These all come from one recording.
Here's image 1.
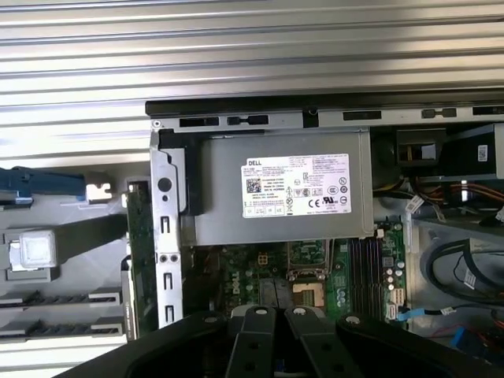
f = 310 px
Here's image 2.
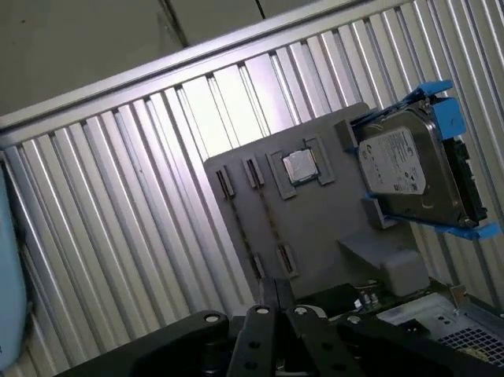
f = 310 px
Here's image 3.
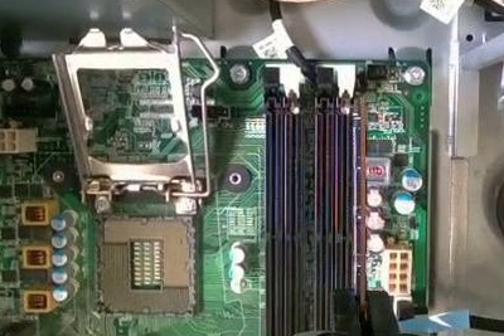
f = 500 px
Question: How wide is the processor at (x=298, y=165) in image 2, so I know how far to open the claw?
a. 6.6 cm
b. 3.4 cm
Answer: b

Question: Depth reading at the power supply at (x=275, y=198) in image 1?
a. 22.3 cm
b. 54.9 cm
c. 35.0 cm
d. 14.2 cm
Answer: a

